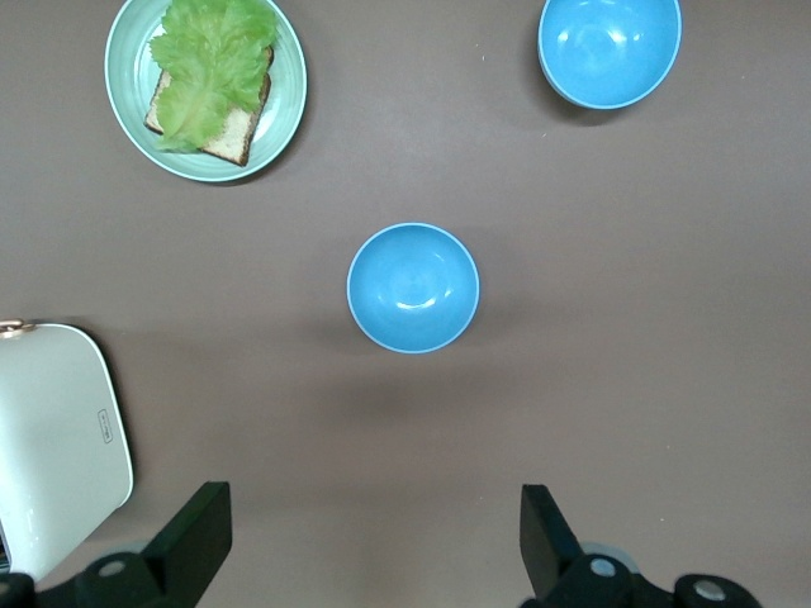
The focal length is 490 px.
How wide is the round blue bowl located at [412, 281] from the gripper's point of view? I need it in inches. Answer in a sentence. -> The round blue bowl located at [412, 281] has a width of 5 inches.
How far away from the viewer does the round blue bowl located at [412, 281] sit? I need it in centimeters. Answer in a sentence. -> Looking through the camera, the round blue bowl located at [412, 281] is about 54 centimeters away.
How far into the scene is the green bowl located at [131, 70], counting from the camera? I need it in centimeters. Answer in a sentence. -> Seen from the camera, the green bowl located at [131, 70] lies at a depth of 49 centimeters.
